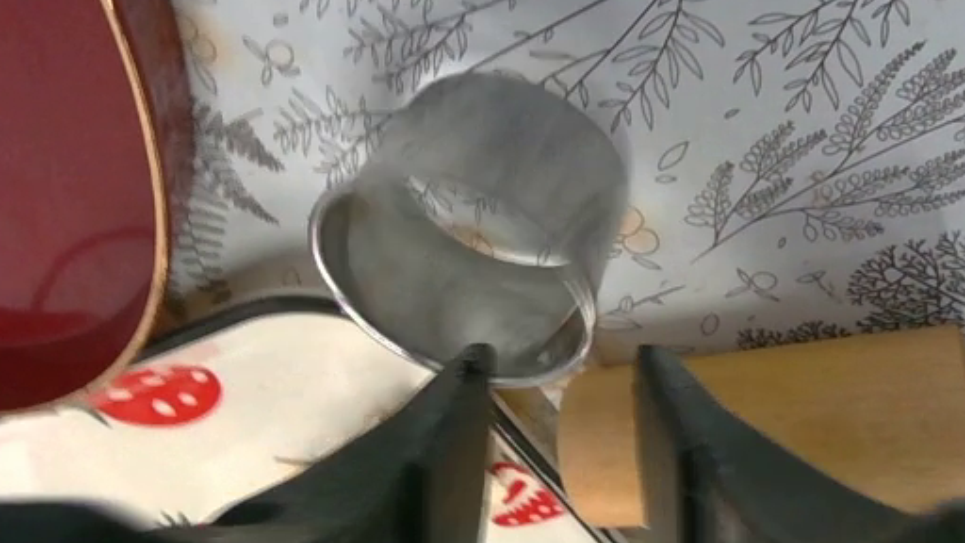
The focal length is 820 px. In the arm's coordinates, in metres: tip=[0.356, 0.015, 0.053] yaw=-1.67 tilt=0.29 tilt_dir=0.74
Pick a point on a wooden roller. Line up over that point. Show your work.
Wooden roller: at (867, 400)
Where the gripper would land: (580, 306)
Gap right in the picture: about 0.059 m
Gap up in the picture: about -0.021 m
Picture right, in the arm's axes = (cos(yaw), sin(yaw)) = (cos(-1.67), sin(-1.67)) = (-0.099, -0.995)
Picture up, in the arm's axes = (-sin(yaw), cos(yaw)) = (0.995, -0.099)
Move = gap right * picture right + gap up * picture up = 0.059 * (-0.099, -0.995) + (-0.021) * (0.995, -0.099) = (-0.027, -0.057) m
Goal = tip + move = (0.356, 0.015) + (-0.027, -0.057) = (0.329, -0.042) m
Length of the move = sqrt((-0.027)^2 + (-0.057)^2) = 0.063 m
Already lined up (within 0.02 m)? 0.063 >= 0.02, so no
